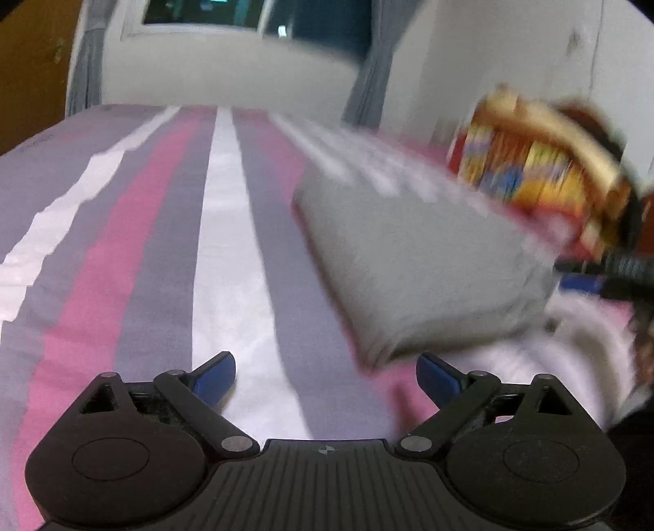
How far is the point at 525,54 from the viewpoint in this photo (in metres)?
1.046

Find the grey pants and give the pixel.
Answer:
(413, 270)

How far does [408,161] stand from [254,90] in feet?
4.445

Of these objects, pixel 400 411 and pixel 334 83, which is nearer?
pixel 400 411

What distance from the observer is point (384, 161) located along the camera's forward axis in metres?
0.711

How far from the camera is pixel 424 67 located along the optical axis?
1817mm

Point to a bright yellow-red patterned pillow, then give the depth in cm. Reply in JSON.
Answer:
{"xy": [544, 172], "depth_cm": 66.7}

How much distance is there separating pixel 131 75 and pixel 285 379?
202.2cm

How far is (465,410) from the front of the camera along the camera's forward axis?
7.3 centimetres

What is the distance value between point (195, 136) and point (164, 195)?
1.091 ft

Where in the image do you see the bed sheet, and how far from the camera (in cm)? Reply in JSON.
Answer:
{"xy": [229, 245], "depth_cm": 25.7}

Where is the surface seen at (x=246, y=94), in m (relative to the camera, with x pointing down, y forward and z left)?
(-1.179, 1.616, 0.504)

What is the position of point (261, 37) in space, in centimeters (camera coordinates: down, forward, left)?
(-152.4, 142.2, 40.3)

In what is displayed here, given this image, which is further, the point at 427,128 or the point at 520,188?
the point at 427,128

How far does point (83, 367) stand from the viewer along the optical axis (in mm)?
128

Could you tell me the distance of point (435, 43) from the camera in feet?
5.427

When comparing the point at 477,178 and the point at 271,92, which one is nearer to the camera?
the point at 477,178

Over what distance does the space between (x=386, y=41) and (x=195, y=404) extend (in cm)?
229.6

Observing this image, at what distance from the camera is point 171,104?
1.462 m

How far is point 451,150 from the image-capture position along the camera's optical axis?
3.269 feet
